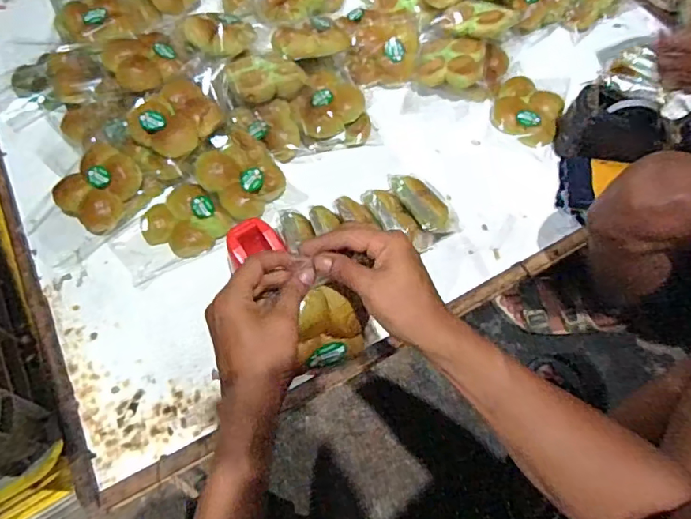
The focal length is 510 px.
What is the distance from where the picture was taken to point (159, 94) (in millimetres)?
726

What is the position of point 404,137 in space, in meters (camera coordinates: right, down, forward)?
(0.099, -0.204, 0.837)

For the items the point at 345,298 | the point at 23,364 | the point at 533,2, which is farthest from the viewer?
the point at 533,2

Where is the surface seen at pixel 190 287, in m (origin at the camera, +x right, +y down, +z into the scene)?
(-0.215, 0.039, 0.706)

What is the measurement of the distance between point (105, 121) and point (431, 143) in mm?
525

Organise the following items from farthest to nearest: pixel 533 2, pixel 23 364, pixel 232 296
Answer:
1. pixel 533 2
2. pixel 23 364
3. pixel 232 296

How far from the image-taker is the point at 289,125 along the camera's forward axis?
2.576 feet

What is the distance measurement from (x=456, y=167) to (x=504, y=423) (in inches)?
19.15

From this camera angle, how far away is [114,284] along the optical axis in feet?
2.36

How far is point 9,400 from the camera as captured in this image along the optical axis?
0.55 meters

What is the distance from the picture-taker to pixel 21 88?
0.86 m

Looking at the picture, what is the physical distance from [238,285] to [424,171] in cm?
48.6

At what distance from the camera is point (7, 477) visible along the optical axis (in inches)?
23.82

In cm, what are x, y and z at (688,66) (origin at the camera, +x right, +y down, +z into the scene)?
(44.0, -24.8, 64.5)

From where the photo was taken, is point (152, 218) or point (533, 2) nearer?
point (152, 218)

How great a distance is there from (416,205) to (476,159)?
212 millimetres

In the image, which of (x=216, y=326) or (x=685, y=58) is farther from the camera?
(x=685, y=58)

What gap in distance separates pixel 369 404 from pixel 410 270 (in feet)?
1.81

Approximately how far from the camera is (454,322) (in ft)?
1.34

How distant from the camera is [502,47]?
90.9 cm

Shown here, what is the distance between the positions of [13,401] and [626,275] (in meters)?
0.76

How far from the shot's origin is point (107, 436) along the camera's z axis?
2.074 ft

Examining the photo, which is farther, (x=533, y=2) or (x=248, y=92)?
(x=533, y=2)
